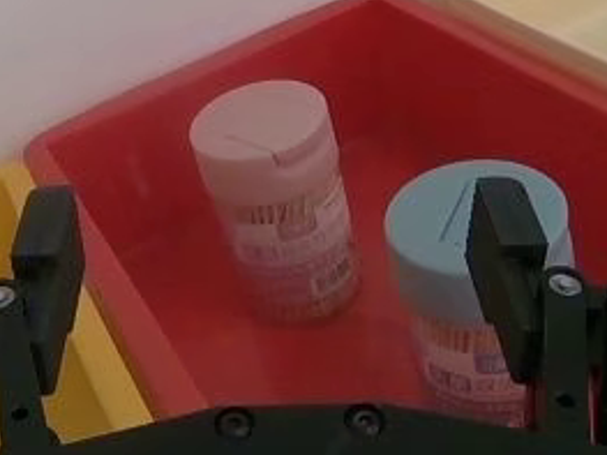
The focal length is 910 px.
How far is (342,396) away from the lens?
12.47 inches

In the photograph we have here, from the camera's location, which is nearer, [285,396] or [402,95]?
[285,396]

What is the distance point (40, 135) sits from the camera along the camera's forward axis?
36.2 cm

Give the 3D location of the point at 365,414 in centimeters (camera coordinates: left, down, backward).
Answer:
(-0.8, 2.3, -12.0)

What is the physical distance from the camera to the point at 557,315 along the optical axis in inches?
5.91

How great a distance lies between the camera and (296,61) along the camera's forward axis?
0.394 meters

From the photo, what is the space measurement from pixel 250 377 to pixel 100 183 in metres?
0.105

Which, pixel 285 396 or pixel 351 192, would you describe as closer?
pixel 285 396

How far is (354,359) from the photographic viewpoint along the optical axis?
32.9 centimetres

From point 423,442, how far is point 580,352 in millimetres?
42

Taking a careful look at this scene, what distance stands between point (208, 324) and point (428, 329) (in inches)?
4.59

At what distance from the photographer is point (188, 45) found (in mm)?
392

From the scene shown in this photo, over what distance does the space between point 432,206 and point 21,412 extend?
14.8cm

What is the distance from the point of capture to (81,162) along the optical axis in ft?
1.197

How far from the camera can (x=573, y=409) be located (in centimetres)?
13.8

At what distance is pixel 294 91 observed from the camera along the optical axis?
32.1cm

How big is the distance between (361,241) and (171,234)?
0.082 meters

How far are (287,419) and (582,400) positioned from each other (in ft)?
0.155

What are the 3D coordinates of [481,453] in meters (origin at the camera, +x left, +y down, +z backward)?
(-0.021, 0.027, -0.115)

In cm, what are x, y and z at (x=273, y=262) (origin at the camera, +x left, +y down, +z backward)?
(1.1, 1.2, -32.4)
